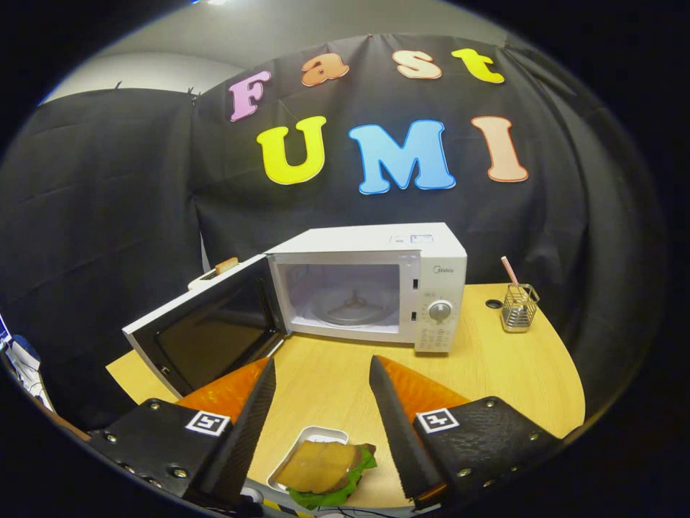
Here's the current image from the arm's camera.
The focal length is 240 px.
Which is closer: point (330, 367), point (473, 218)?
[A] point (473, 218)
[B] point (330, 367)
B
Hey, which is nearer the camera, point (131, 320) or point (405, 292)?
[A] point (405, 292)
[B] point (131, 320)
A
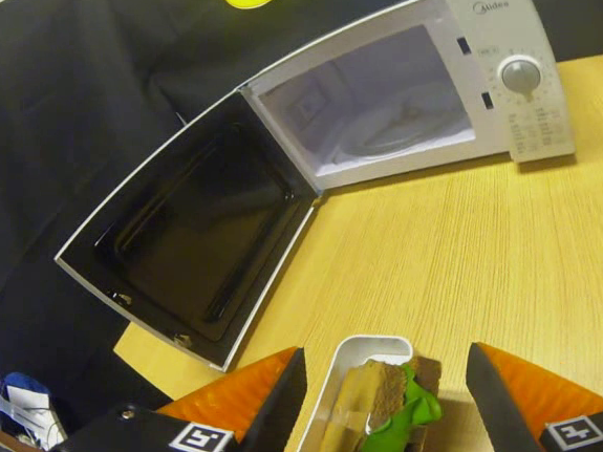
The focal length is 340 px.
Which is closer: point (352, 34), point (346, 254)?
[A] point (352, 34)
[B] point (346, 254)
A
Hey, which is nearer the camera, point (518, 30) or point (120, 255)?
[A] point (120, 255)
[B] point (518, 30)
B
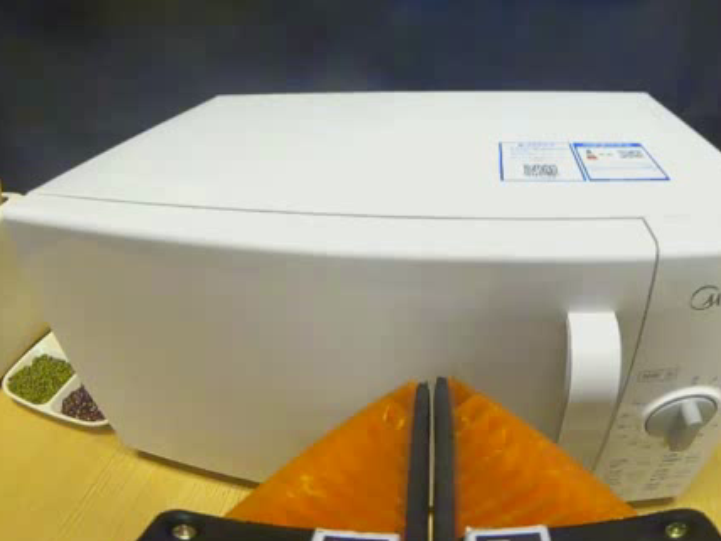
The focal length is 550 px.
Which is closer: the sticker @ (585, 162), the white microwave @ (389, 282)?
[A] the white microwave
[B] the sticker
A
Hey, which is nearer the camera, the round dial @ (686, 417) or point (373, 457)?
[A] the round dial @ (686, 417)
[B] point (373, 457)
B
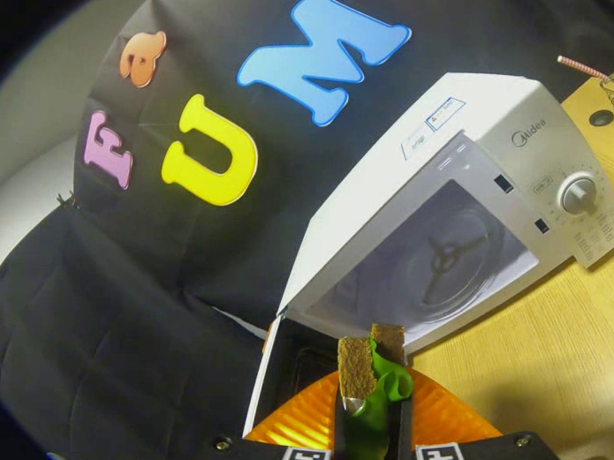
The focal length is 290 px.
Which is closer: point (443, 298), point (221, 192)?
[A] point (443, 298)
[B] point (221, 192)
A
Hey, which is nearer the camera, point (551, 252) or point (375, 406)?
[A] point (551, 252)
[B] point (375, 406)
B
